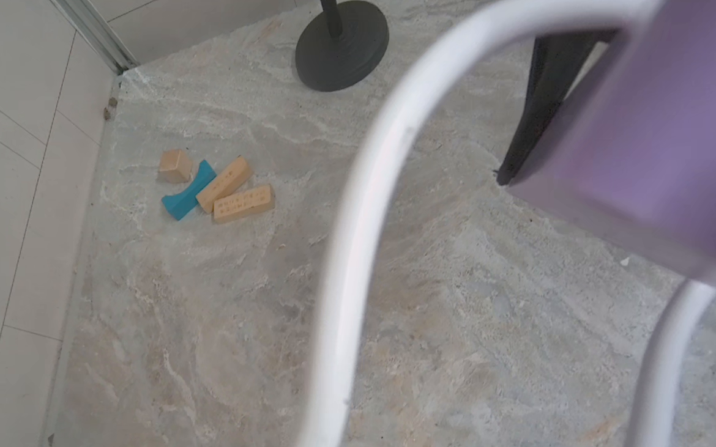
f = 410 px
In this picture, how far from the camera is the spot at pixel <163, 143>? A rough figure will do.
~0.57 m
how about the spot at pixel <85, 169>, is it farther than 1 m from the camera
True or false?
False
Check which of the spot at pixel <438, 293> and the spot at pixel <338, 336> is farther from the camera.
The spot at pixel <438, 293>
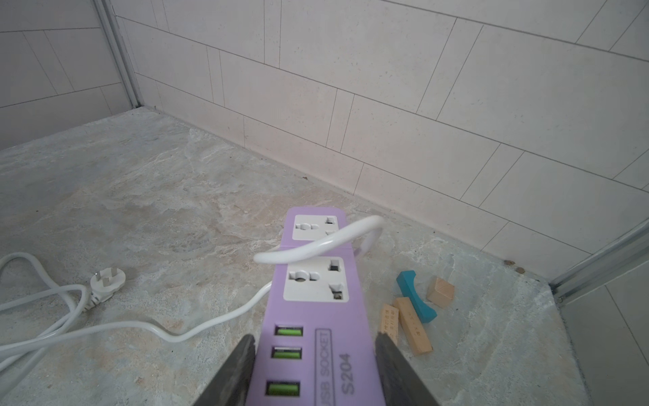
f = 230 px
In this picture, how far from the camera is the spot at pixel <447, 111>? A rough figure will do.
~0.40 m
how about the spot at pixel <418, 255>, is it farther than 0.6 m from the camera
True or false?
False
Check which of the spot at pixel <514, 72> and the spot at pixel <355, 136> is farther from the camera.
The spot at pixel <355, 136>
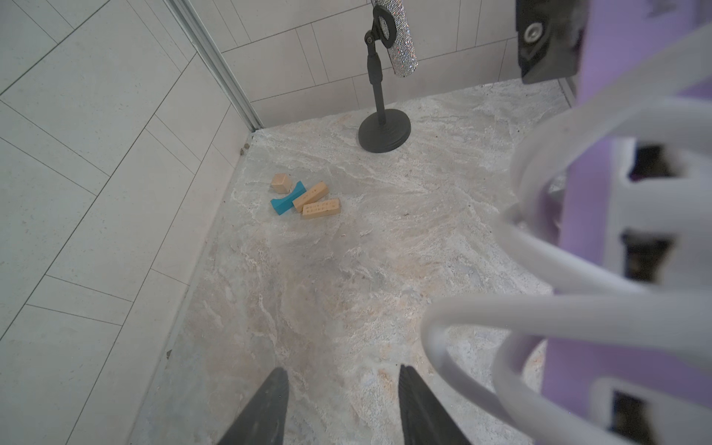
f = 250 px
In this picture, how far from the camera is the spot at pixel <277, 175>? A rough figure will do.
~0.54 m
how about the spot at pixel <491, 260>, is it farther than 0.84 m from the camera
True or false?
False
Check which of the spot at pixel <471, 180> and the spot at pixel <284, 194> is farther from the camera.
The spot at pixel <284, 194>
